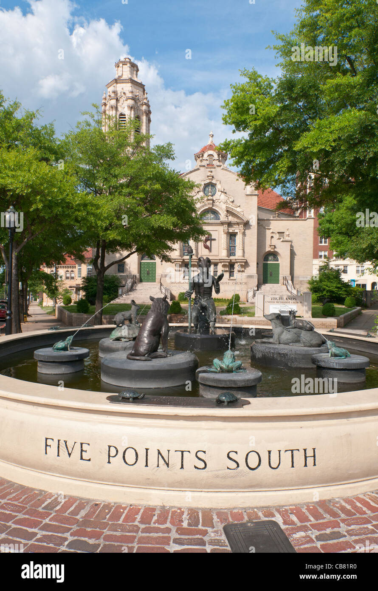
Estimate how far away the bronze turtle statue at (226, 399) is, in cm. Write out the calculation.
Opposite edges: (215, 401), (236, 396)
Real span: about 26.2 cm
Span in pixels = sqrt((236 - 215)^2 + (401 - 396)^2) = 22 px
Focal length: about 370 px
Depth = focal length * real span / span in pixels = 370 * 26.2 / 22 = 440.6 cm
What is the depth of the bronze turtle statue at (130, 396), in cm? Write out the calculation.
Opposite edges: (118, 395), (145, 395)
Real span: about 33.4 cm
Span in pixels = 145 - 118 = 27 px
Depth = focal length * real span / span in pixels = 370 * 33.4 / 27 = 457.7 cm
